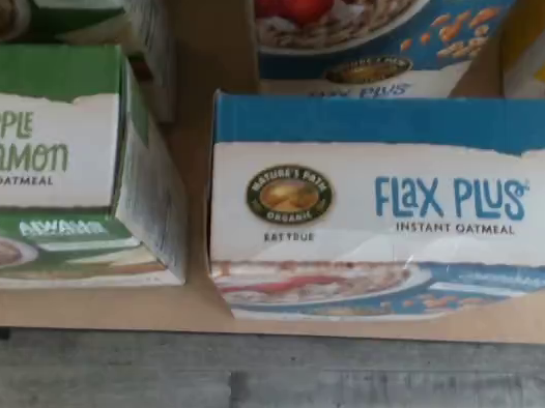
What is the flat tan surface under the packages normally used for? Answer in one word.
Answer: Storage
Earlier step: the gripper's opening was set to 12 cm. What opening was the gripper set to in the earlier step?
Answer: The gripper's opening was set to 12 cm.
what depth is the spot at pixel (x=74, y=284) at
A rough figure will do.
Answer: ~14 inches
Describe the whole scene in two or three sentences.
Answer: Several cardboard food boxes sit on a tan surface, with blue and white ones toward the middle and right and green and white ones on the left. Grey, wood-like boards are visible along the bottom of the view.
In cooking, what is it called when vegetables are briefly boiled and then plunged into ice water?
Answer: Blanching
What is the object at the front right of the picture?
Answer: It is a box of Nature's Path Flax Plus instant oatmeal.
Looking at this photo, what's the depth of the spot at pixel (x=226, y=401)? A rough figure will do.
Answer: ~19 inches
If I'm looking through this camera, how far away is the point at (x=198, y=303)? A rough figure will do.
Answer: ~16 inches
